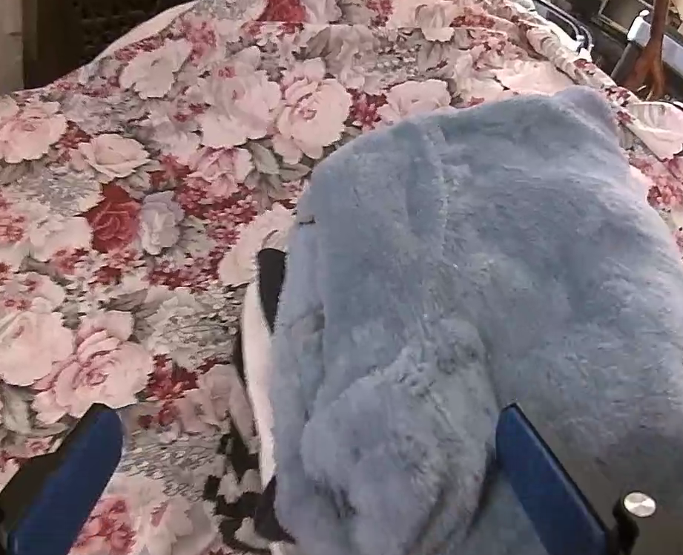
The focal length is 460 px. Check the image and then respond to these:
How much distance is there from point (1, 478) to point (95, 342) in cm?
12.7

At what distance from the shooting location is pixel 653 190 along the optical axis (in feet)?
1.078

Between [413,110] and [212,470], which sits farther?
[413,110]

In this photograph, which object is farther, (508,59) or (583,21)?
(583,21)

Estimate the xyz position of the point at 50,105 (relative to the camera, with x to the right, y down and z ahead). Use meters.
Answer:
(-0.318, -0.193, 0.405)

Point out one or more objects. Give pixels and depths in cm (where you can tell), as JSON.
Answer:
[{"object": "dark garment", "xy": [257, 381], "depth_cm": 24.8}, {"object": "folded blue fleece garment", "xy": [478, 300]}, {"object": "floral bedspread", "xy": [18, 240], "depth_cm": 32.3}]

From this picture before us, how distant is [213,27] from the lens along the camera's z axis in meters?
0.437

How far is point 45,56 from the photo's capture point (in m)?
0.556

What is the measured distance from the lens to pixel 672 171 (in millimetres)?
335

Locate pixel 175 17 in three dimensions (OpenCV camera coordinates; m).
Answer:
(-0.193, -0.314, 0.459)

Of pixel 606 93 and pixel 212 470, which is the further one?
pixel 606 93

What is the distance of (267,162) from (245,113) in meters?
0.058

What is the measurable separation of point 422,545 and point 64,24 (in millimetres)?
779

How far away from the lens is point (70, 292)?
0.319 meters

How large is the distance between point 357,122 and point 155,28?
29.3 cm

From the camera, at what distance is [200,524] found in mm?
235

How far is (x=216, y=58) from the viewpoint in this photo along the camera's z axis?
431 mm

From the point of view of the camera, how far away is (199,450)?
0.272m
